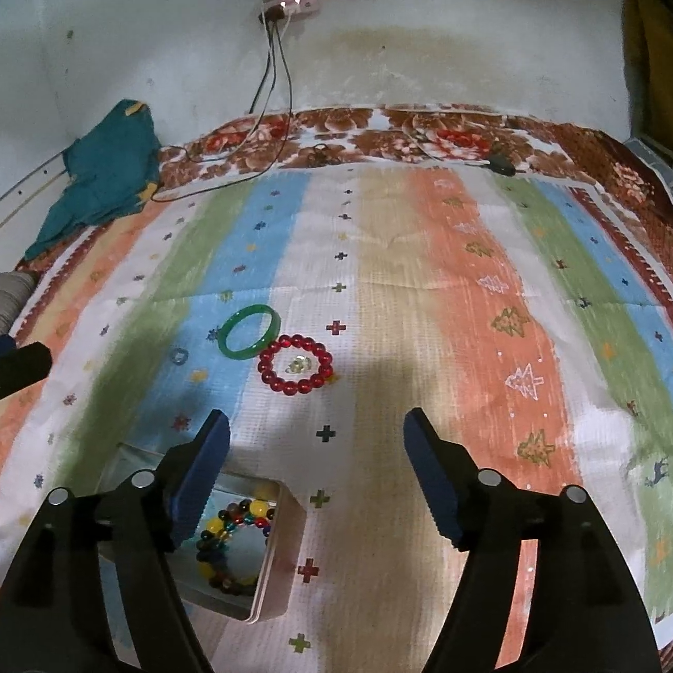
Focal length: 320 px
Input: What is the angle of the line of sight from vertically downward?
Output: 40°
